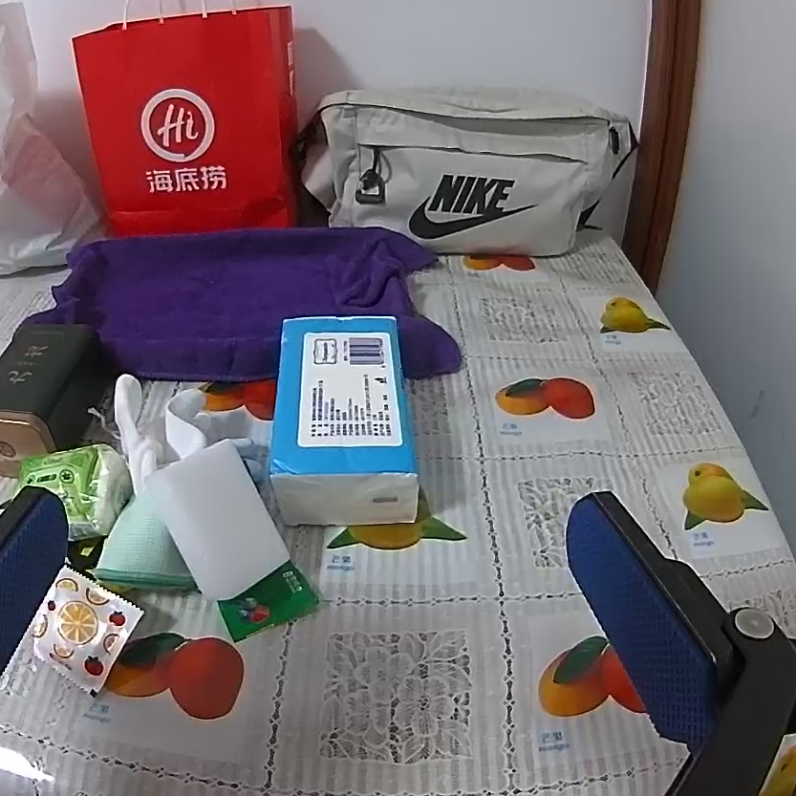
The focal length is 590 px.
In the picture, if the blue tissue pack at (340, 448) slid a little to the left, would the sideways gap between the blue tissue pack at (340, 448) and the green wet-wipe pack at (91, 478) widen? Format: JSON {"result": "no"}
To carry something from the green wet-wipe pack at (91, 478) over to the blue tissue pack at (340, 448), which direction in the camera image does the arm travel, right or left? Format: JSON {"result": "right"}
